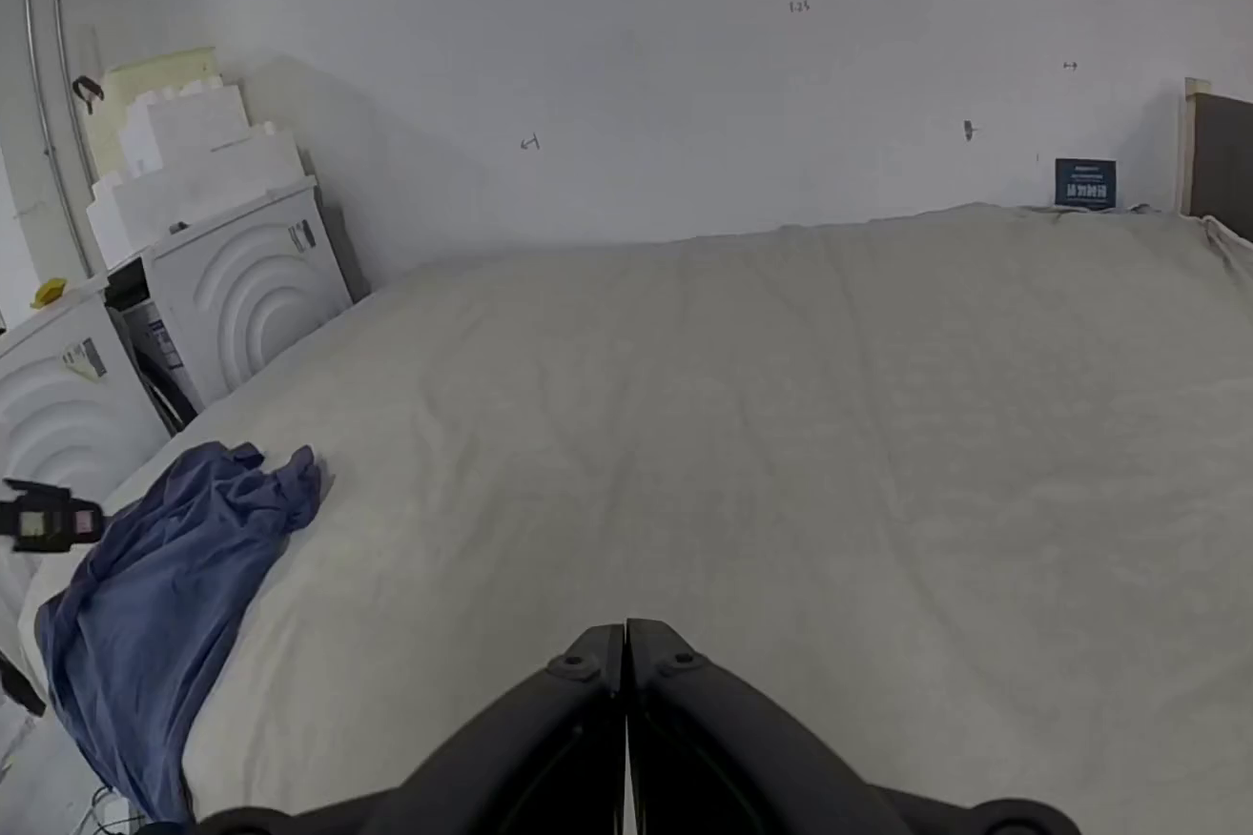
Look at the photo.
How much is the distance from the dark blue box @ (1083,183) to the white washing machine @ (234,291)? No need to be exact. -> roughly 1929 mm
